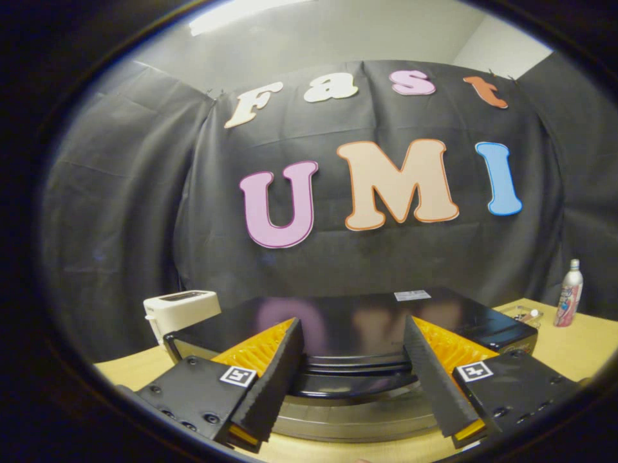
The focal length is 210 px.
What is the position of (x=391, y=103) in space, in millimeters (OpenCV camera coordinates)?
(271, -555, 603)

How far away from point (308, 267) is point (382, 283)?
0.745 feet

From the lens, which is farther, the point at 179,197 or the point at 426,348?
the point at 179,197

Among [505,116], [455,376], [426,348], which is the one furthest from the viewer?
[505,116]

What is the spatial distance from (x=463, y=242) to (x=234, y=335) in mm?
623

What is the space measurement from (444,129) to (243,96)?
0.973m

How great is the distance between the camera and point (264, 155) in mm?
722

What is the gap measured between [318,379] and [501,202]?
2.415 ft

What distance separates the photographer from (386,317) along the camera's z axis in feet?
0.635

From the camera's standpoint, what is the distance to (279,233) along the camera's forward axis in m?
0.665

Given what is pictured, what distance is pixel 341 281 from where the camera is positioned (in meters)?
0.594

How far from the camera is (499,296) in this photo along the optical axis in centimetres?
44.1

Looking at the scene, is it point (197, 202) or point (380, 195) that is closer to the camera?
point (380, 195)

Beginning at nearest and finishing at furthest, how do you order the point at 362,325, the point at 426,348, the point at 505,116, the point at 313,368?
the point at 426,348 < the point at 313,368 < the point at 362,325 < the point at 505,116

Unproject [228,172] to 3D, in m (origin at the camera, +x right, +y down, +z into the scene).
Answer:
(-0.328, -0.264, 0.760)

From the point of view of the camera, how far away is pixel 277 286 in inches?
25.77

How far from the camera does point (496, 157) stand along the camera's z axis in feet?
1.533

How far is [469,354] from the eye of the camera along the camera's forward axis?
6.5 centimetres

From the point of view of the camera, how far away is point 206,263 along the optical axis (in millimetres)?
740

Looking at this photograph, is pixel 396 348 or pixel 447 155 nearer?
pixel 396 348

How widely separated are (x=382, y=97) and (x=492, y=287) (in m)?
0.885

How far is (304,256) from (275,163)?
381 mm

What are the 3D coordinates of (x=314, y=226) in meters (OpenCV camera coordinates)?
(0.016, -0.019, 0.629)
